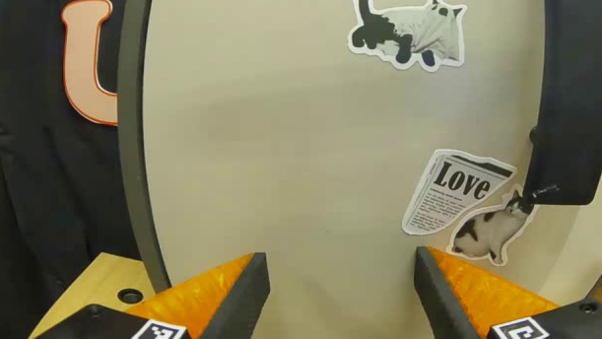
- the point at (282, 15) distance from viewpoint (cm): 13.6
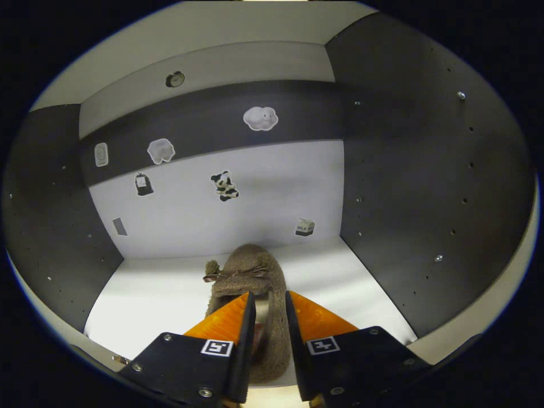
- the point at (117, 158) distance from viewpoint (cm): 23.7
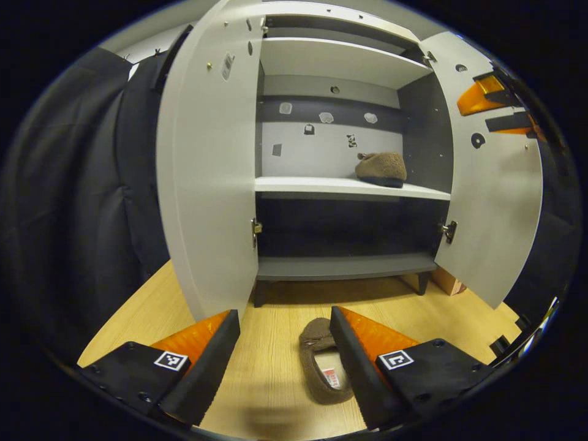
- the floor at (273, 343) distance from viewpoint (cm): 34.0
